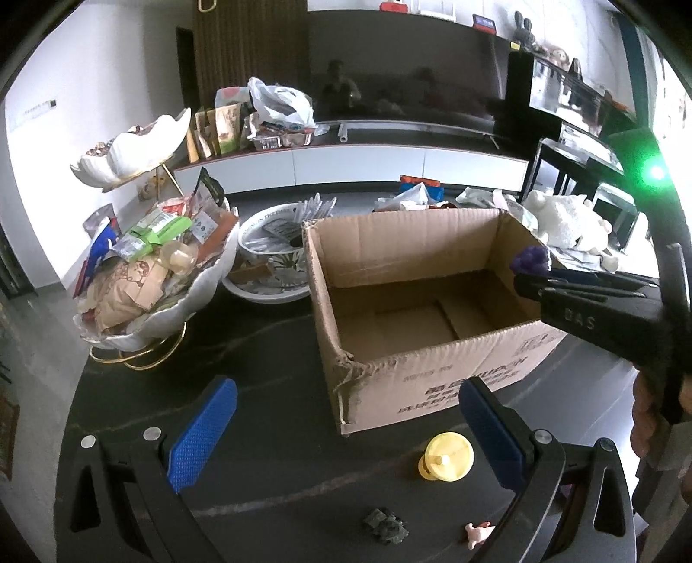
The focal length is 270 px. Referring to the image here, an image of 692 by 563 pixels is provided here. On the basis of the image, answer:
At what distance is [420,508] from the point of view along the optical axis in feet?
0.62

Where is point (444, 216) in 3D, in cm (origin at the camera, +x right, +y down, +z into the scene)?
(9.8, -8.5, 24.7)

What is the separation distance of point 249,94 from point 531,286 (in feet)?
5.21

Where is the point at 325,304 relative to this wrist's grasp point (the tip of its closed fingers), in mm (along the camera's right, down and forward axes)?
(-13, -33, 36)

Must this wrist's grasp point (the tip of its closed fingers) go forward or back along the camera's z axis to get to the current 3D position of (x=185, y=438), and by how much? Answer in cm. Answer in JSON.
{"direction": "back", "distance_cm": 6.7}

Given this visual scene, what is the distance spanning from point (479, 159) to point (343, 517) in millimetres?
1506

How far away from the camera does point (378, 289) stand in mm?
311

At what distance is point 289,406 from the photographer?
266mm

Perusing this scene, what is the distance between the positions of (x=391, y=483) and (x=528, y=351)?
173 millimetres

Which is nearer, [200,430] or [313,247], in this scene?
[200,430]

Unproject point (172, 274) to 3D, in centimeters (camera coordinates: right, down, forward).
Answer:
(-20.5, -3.1, 26.4)

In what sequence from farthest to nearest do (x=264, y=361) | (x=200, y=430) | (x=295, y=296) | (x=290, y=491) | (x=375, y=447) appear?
(x=295, y=296), (x=264, y=361), (x=375, y=447), (x=290, y=491), (x=200, y=430)

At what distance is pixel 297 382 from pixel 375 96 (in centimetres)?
149.3

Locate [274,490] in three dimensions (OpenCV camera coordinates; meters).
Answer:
(-0.069, 0.181, 0.203)

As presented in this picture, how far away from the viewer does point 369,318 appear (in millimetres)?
327

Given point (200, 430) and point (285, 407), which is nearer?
point (200, 430)

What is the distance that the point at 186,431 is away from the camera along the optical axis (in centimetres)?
6.6

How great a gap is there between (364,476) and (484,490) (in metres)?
0.13

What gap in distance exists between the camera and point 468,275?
32.1 centimetres

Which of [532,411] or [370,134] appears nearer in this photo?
[532,411]

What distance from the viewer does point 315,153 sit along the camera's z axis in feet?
3.66

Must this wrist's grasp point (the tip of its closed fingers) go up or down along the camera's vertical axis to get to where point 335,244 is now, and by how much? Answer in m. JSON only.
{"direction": "up", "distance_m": 0.087}

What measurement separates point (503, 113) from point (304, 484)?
1940 mm

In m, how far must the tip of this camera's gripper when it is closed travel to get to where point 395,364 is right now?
0.03

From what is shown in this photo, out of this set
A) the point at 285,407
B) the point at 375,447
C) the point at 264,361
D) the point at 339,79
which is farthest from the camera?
the point at 339,79

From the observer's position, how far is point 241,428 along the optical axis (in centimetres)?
24.6

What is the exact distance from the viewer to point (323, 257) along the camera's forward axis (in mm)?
248
